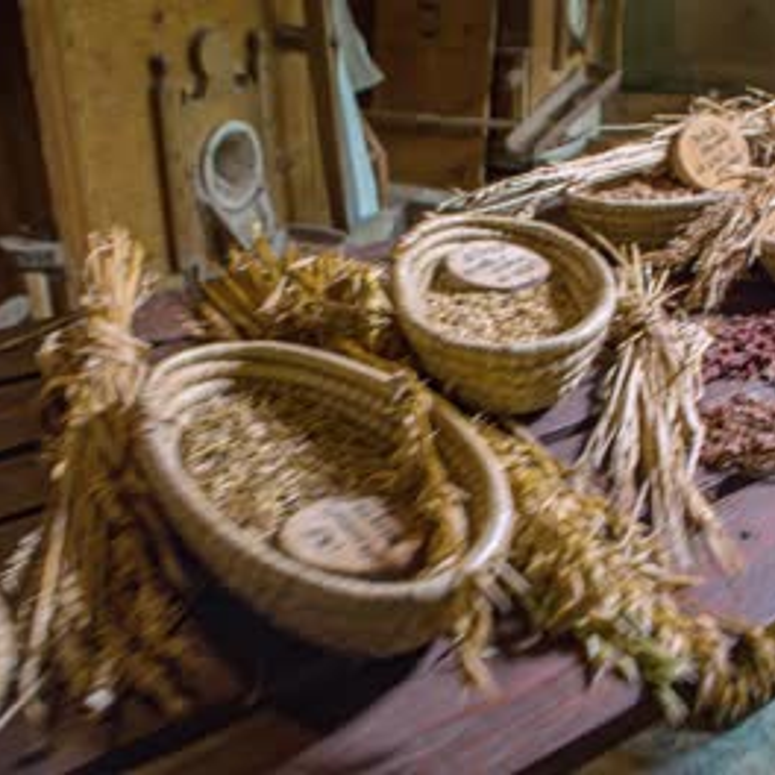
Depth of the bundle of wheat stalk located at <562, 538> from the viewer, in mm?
The camera is 928 mm from the bundle of wheat stalk located at <562, 538>.
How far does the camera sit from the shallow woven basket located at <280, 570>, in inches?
Roughly 31.8 in.
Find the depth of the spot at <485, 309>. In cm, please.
117.1 cm.
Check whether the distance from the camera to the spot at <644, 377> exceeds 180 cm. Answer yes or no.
No.
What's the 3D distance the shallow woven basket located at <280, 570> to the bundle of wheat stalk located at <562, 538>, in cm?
They're about 22.1 cm apart.
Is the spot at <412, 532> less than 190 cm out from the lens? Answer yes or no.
Yes.
